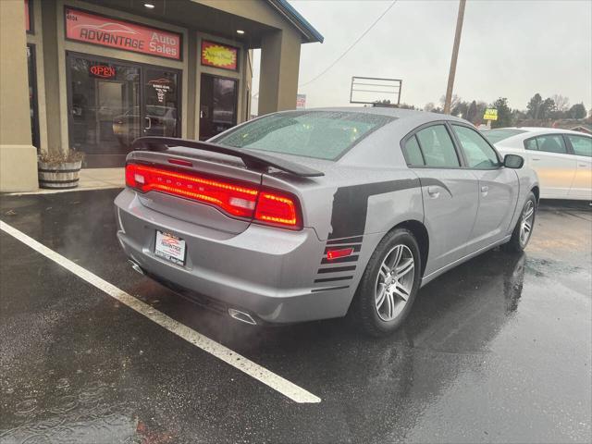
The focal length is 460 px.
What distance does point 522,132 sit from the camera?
8.73 metres

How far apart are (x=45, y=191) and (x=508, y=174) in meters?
6.72

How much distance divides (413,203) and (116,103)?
30.9ft

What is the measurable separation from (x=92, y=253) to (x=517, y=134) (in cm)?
774

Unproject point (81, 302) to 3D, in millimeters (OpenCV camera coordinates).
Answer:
(-1585, 599, 3398)

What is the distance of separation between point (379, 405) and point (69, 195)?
6345 mm

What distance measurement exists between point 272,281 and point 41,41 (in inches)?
364

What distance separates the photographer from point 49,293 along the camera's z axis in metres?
3.52

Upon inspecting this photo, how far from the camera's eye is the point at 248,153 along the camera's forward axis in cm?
247

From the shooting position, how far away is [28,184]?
7.29 meters

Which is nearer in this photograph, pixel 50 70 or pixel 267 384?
pixel 267 384

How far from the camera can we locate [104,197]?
7.26 meters

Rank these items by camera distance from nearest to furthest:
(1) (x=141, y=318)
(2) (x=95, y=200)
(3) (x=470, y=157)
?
(1) (x=141, y=318) < (3) (x=470, y=157) < (2) (x=95, y=200)

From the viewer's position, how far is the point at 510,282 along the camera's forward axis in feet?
14.9

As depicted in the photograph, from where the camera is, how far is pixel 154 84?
36.7ft

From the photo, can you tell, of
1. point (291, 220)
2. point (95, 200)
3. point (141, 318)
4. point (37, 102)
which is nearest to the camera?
point (291, 220)

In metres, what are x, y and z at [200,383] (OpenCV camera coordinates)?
(-0.52, 0.88, 2.49)

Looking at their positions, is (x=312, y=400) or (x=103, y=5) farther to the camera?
(x=103, y=5)

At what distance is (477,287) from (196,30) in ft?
32.7

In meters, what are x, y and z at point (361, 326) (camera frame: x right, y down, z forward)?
(0.42, 0.68, 2.97)

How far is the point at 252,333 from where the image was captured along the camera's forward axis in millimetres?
3107

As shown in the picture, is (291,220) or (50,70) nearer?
(291,220)

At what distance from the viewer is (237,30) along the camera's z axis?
11.4 m
